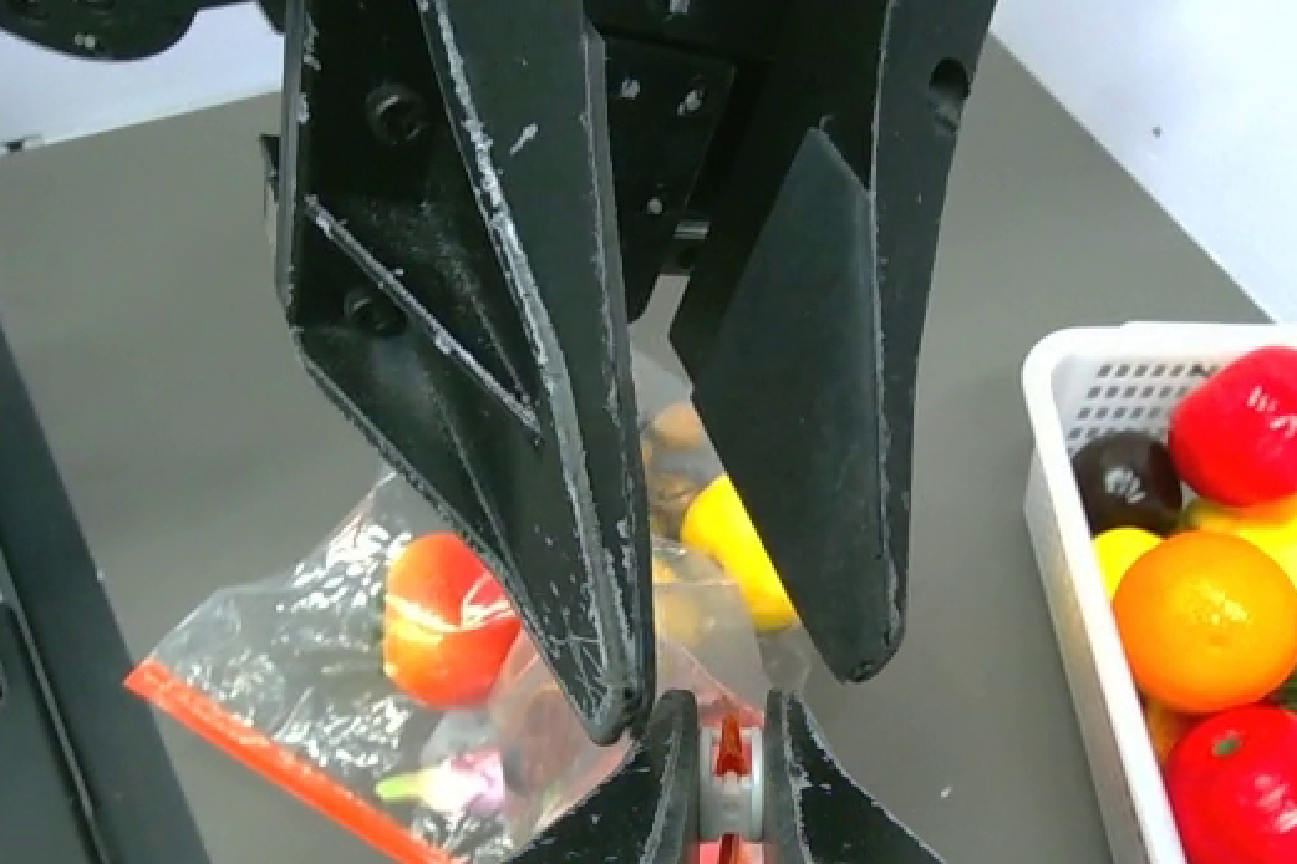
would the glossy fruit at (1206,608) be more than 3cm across yep
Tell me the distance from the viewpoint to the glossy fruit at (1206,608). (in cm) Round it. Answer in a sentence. I'd estimate 39cm.
